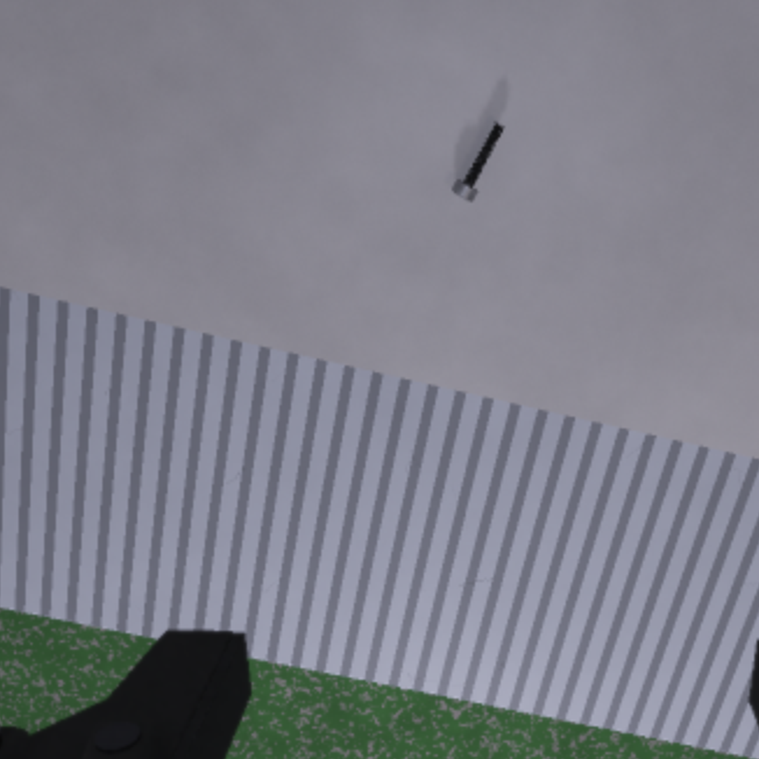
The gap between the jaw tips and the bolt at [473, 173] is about 26.8cm.
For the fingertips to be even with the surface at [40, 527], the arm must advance 27.0cm.
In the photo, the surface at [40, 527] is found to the left of the gripper.
